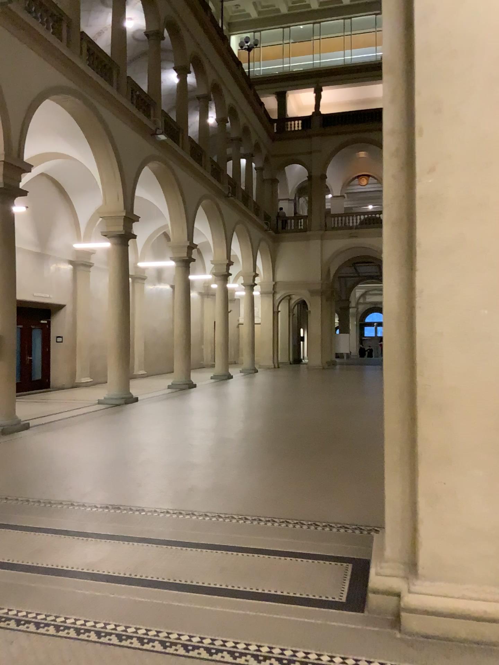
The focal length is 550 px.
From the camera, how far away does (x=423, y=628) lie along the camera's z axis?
9.71 feet

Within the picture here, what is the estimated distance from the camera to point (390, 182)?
325 cm

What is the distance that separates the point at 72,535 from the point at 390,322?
118 inches

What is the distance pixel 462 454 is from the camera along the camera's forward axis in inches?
117

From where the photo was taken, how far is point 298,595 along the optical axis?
3.39 meters

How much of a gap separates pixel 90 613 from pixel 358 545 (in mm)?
2005

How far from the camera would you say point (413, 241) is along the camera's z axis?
10.2ft

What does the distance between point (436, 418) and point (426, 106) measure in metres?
1.73

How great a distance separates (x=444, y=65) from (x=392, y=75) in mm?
331

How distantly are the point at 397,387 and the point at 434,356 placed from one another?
299mm

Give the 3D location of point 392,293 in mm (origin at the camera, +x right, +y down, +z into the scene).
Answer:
(853, -188, 3273)

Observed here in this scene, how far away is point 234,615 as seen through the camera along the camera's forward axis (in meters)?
3.16

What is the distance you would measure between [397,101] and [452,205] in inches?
29.5

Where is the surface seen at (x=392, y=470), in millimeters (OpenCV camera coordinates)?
(839, 845, 3221)

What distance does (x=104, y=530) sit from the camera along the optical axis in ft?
14.8

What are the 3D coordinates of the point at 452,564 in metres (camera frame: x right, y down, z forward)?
(1.10, 1.29, 2.99)

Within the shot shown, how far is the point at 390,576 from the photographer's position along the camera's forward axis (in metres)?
3.16

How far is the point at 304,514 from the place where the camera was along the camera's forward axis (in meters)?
4.80
